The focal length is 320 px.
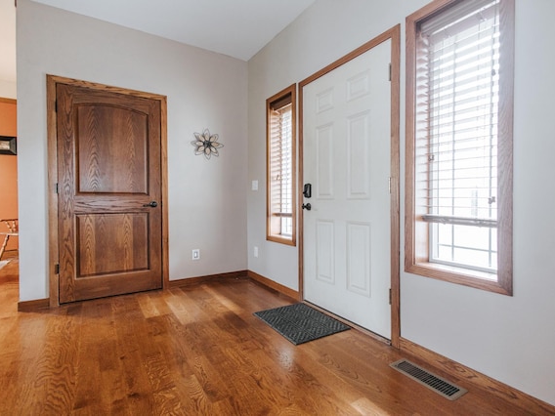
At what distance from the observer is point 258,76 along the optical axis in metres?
3.68

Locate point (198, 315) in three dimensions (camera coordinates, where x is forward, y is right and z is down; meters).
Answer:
(2.60, -0.63, 0.88)

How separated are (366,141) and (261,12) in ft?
5.54

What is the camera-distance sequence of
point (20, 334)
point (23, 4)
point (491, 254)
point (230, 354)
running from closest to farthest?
point (491, 254) → point (230, 354) → point (20, 334) → point (23, 4)

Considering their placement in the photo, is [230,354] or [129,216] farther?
[129,216]

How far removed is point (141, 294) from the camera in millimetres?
3239

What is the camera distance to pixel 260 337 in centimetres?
216

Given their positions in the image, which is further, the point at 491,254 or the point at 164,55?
the point at 164,55

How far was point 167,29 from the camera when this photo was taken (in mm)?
3242

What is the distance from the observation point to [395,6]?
1.97 m

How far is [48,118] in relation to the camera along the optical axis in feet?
9.39

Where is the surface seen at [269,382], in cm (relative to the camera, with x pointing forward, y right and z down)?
(163, -4, 89)

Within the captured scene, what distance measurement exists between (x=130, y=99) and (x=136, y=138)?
387 millimetres

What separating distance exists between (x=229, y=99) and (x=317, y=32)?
56.6 inches

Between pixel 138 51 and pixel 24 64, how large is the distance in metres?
0.96

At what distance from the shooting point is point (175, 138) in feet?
11.4

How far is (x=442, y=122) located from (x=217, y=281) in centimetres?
285

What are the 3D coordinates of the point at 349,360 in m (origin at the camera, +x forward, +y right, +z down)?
(1.83, 0.42, 0.89)

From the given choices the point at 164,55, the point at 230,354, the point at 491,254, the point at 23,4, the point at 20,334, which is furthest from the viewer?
the point at 164,55

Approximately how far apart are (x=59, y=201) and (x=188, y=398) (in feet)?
7.53

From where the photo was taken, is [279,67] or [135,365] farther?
[279,67]

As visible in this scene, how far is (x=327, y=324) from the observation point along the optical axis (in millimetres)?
2365

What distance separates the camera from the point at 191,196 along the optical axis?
357 centimetres
